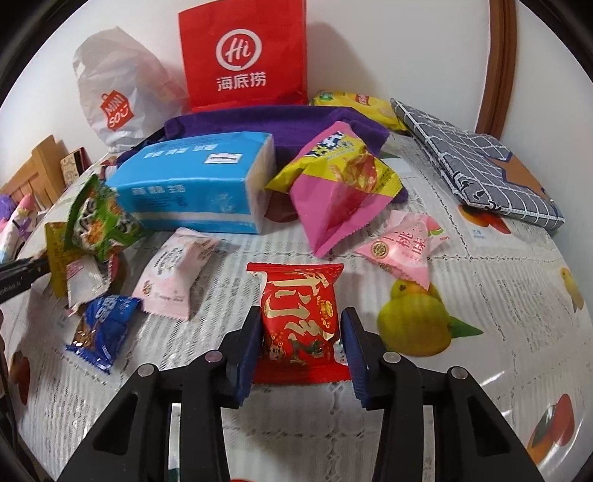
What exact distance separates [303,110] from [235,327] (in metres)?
0.36

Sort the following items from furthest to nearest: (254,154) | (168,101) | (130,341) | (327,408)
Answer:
(168,101)
(254,154)
(130,341)
(327,408)

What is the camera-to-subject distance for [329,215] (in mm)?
159

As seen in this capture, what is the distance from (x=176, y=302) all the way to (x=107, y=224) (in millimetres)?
81

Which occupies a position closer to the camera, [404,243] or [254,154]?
[404,243]

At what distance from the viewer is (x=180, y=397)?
2.33 inches

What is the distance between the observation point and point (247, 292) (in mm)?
144

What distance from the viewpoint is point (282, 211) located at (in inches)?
7.92

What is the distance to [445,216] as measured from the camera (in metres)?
0.19

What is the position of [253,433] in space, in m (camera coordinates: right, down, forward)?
(-0.022, 0.091, 0.081)

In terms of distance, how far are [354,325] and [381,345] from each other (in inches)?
0.63

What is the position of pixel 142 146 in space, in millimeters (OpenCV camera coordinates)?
(-249, -157, 292)

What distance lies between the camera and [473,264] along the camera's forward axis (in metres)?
0.15

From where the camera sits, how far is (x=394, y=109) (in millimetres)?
356

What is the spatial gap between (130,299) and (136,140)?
439 mm

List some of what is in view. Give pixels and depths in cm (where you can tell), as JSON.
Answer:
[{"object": "pale pink pack", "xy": [174, 276], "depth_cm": 13.1}, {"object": "green pouch", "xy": [99, 220]}, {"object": "pink-and-yellow bag", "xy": [336, 186], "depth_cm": 15.3}, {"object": "checked cloth", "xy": [483, 171], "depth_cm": 23.9}, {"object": "red packet", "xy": [298, 318], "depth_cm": 10.2}, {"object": "peach pouch", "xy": [407, 250], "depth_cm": 13.7}]

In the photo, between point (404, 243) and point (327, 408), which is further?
point (404, 243)

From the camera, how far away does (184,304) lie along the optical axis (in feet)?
0.42
